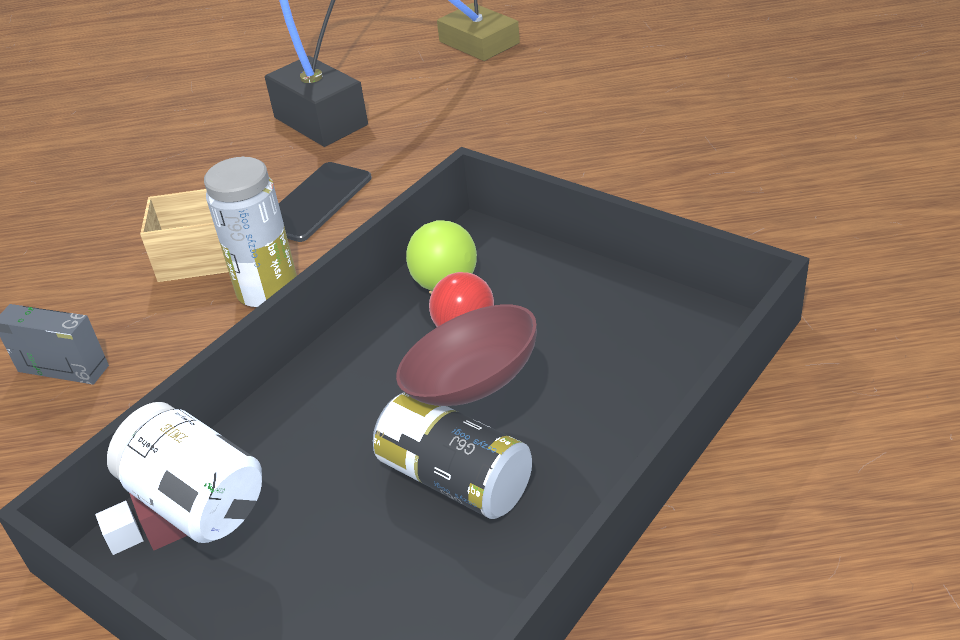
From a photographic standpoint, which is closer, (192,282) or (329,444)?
(329,444)

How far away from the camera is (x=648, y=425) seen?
0.934 metres

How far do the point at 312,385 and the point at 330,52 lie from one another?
0.695m

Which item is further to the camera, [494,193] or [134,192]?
[134,192]

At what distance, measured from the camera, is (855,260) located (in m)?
1.083

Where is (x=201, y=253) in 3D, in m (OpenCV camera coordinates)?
(-0.297, -0.071, 1.142)

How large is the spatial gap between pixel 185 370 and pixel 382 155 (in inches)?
18.67

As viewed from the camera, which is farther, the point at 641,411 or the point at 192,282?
the point at 192,282

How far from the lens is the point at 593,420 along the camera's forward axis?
0.944 m

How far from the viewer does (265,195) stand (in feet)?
3.391

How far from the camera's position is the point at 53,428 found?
1002 millimetres

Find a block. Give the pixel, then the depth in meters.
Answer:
(119, 527), 0.866 meters

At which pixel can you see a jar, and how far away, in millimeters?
(249, 228), 1038 millimeters

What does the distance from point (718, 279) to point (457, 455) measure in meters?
0.349

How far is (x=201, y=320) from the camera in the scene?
1.103 meters

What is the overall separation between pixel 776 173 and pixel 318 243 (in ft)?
1.712

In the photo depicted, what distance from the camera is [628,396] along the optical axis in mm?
963

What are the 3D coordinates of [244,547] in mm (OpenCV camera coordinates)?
(-192, 185, 872)

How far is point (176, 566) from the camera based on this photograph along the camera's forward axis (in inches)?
34.00
